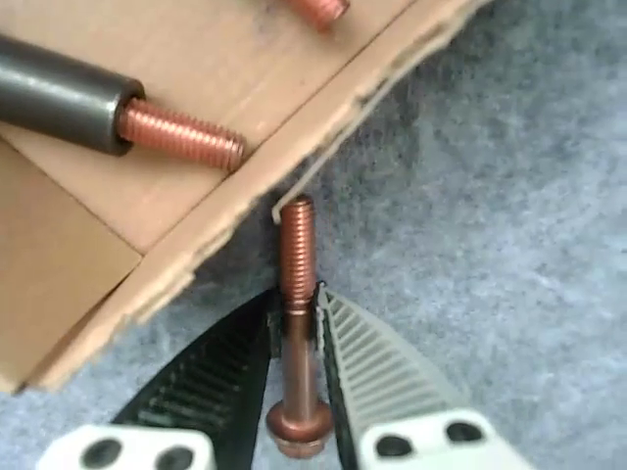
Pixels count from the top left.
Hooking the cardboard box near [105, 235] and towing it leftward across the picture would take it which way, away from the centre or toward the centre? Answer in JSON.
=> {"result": "away from the centre"}
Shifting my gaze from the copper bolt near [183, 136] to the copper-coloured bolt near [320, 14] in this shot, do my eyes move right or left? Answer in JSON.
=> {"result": "right"}
